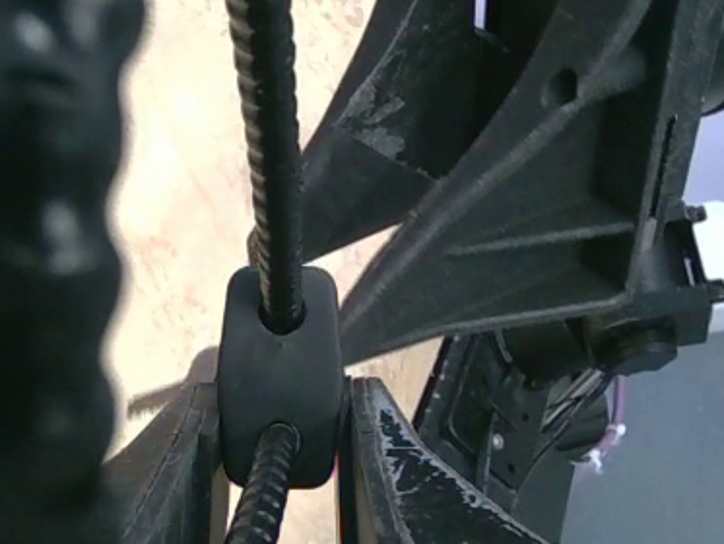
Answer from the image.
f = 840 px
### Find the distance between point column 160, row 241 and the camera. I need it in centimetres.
43.5 centimetres

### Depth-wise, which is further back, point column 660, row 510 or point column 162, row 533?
point column 660, row 510

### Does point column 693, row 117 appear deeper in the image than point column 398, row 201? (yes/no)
no

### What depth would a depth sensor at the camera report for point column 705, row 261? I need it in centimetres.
45.4 centimetres

